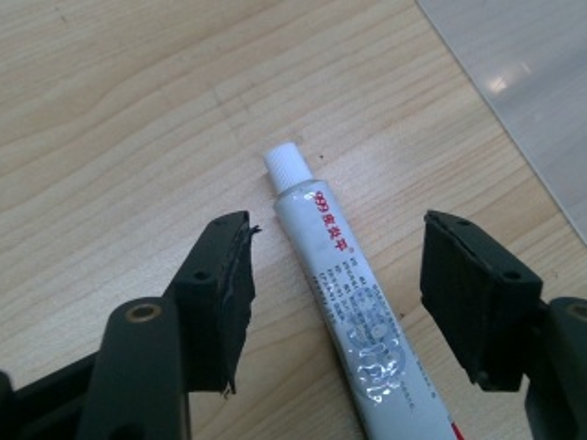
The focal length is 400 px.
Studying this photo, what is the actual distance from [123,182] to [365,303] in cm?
10.4

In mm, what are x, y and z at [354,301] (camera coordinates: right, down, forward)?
(21, 28, 136)

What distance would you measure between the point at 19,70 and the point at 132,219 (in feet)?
0.272

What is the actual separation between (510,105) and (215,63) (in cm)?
12.9

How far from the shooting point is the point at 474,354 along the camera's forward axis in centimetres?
7.8

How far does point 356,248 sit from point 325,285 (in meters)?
0.017

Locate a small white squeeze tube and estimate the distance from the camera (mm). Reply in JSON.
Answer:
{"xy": [353, 316], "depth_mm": 135}

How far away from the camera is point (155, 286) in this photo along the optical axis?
15.0cm

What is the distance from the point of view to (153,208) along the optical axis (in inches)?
6.17

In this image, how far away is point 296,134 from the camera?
165 millimetres

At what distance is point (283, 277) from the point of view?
0.152m

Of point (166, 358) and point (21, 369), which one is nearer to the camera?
point (166, 358)

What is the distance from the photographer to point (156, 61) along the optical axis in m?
0.170

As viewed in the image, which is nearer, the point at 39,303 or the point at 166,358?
the point at 166,358

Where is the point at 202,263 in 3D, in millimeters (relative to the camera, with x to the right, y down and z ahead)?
(-18, 8, 78)

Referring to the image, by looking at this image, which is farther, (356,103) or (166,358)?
(356,103)

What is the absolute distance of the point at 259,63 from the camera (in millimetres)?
172

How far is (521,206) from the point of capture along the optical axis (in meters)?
0.162
